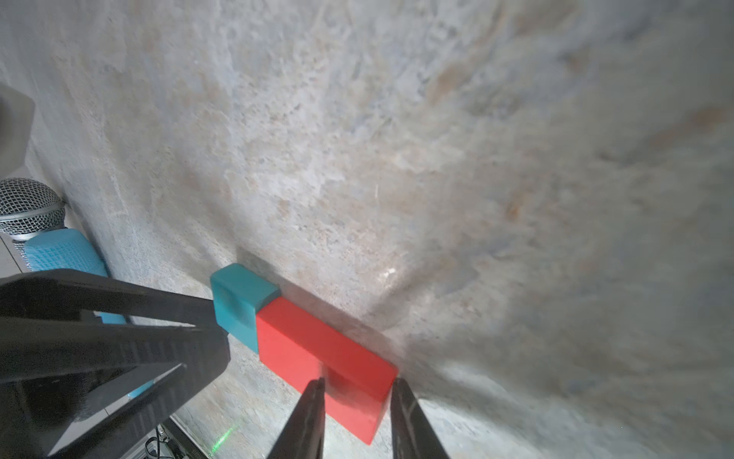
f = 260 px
The teal block at pixel x=243, y=292 lies ahead of the gripper tips, along the gripper axis, by 27 mm.
The lengthwise red block at pixel x=307, y=351 lies ahead of the gripper tips, along the gripper axis, by 7 mm.
Measured sideways from the fingers, the position of the lengthwise red block at pixel x=307, y=351 is 19 mm left.
